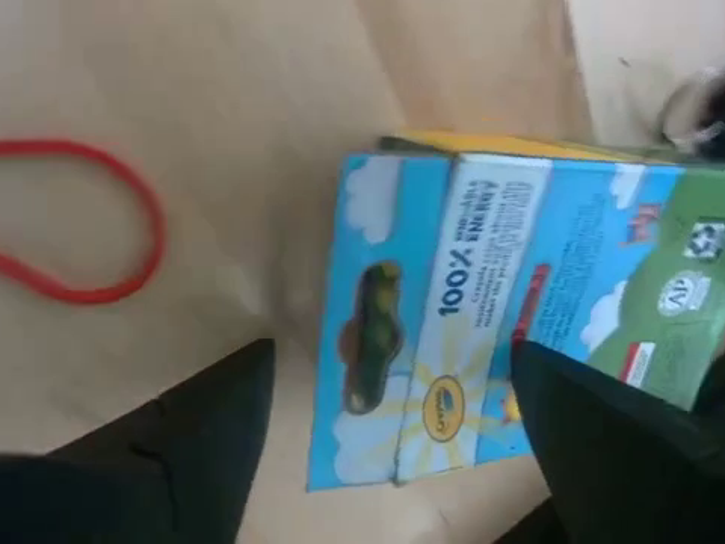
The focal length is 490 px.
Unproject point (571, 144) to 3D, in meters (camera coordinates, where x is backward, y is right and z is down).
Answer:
(-0.118, 0.050, -0.031)

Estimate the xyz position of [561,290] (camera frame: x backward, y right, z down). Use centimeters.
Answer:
(-9.9, 4.0, 0.4)

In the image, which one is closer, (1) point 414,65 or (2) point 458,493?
(1) point 414,65

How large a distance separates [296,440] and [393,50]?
0.092 metres

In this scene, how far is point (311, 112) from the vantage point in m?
0.093

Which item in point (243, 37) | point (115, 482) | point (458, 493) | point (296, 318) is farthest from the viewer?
point (458, 493)

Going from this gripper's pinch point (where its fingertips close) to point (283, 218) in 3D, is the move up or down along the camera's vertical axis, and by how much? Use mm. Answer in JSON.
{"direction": "up", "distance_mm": 30}

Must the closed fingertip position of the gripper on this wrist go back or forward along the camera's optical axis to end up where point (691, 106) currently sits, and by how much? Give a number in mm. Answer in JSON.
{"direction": "forward", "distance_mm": 23}

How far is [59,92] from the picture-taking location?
76 mm

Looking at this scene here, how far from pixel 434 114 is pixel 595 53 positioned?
44 millimetres

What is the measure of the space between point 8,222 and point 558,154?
97 millimetres

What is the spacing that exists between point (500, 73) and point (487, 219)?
0.131ft

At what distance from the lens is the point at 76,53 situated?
7.5cm

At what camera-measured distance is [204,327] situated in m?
0.101

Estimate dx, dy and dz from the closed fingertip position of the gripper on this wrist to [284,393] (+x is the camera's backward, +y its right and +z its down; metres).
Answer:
(-0.006, -0.028, 0.009)

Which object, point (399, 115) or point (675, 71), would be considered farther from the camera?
point (675, 71)

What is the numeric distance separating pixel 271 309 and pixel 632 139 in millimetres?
102

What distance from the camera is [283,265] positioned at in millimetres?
103

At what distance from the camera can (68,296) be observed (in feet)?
0.289

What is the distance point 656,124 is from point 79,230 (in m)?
0.139

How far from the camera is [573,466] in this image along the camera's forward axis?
3.23 inches

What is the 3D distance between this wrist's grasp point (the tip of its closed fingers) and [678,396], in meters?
0.076

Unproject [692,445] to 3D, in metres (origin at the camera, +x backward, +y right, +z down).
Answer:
(-0.061, 0.042, 0.022)

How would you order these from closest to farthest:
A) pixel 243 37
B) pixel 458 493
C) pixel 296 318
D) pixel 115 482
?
pixel 115 482 < pixel 243 37 < pixel 296 318 < pixel 458 493

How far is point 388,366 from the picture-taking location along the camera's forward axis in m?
0.094

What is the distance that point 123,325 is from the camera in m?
0.094

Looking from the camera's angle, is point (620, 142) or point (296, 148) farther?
point (620, 142)
